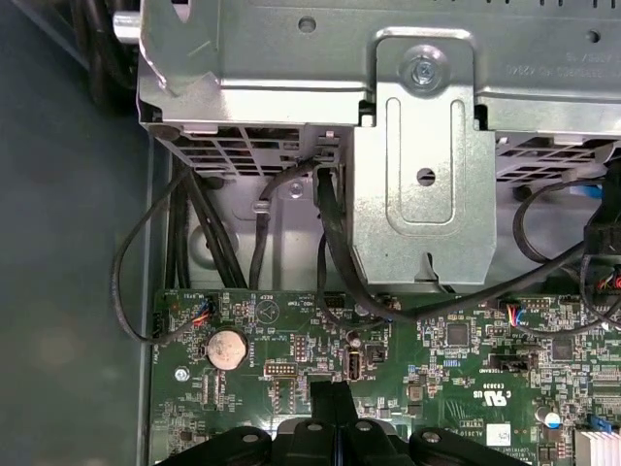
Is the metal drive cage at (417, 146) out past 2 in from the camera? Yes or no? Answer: yes
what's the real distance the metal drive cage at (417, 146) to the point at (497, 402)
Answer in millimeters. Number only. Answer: 156
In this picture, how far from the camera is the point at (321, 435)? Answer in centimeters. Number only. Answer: 10.0
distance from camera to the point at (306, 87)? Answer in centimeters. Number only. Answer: 13.0
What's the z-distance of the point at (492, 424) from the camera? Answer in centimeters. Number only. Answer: 20.4
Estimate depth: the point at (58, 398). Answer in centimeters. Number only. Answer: 12.8
